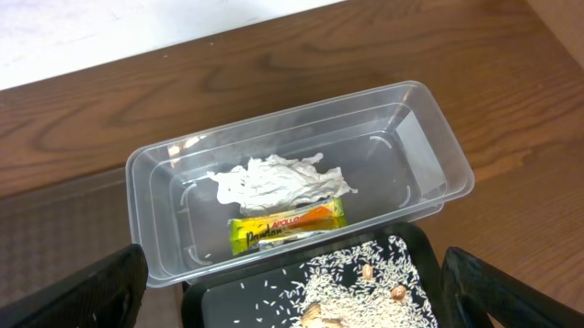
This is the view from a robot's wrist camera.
Is pixel (x=244, y=285) less than 80 cm out from the lens? (yes/no)
yes
I need to know if pixel (x=378, y=127) is closer than 20 cm to the camera. (yes/no)
no
Could you figure out which of pixel (x=51, y=143) and pixel (x=167, y=48) is farther away?
pixel (x=167, y=48)
Report the depth value at pixel (x=108, y=204). (in cm)
37.4
How far is pixel (x=59, y=85) from where the picture was taken (cm)?
43.5
